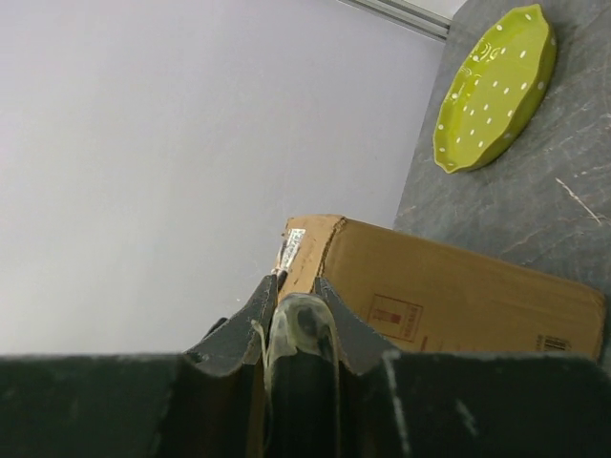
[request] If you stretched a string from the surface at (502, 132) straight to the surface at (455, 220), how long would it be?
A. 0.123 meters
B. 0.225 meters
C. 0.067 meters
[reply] A
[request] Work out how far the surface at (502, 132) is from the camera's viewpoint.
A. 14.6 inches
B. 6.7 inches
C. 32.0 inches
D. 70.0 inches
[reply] A
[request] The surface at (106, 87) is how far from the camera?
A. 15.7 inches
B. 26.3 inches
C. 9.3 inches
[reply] B
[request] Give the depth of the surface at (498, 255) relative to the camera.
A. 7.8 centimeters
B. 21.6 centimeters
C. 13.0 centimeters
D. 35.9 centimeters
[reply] D
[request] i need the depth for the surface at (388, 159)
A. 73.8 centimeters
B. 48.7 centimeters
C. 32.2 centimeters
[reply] A
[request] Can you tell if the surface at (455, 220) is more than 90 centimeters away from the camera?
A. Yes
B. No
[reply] B
